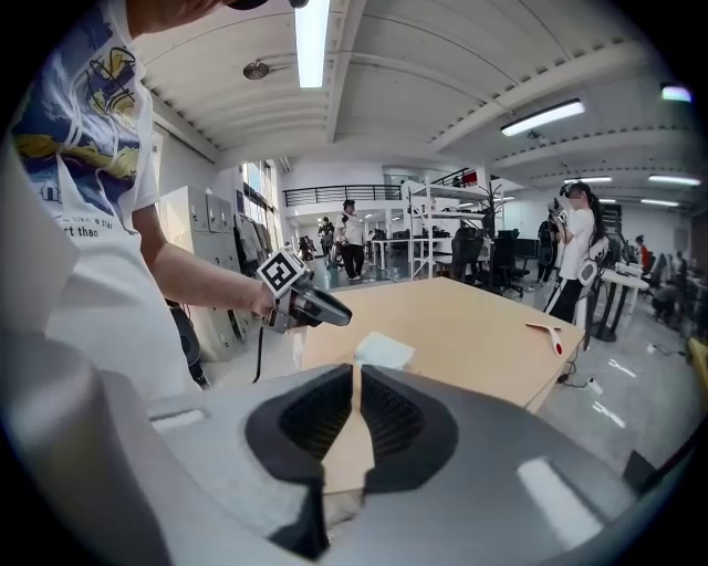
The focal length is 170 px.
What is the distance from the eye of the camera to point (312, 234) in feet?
16.79

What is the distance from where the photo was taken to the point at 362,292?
1.08m

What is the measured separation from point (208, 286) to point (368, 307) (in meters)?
0.68

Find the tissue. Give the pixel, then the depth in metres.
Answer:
(383, 352), 0.334 metres

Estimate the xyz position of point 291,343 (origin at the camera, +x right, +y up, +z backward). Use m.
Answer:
(-0.747, -0.721, -1.819)

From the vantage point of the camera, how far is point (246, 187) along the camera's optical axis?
3.52 m

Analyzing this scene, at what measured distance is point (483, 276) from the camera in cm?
215.3

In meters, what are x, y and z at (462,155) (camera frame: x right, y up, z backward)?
(2.165, 2.552, -2.543)

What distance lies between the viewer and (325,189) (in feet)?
15.92

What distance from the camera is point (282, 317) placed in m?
0.31

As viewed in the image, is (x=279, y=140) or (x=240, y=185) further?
(x=240, y=185)

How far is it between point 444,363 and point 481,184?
420.3 cm

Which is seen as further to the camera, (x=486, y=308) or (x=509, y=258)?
(x=509, y=258)

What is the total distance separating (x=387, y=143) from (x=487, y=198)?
215.8cm

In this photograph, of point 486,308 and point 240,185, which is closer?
point 486,308

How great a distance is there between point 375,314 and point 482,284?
7.850 feet

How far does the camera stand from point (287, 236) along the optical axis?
5048 millimetres

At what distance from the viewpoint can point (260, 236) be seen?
2928 millimetres
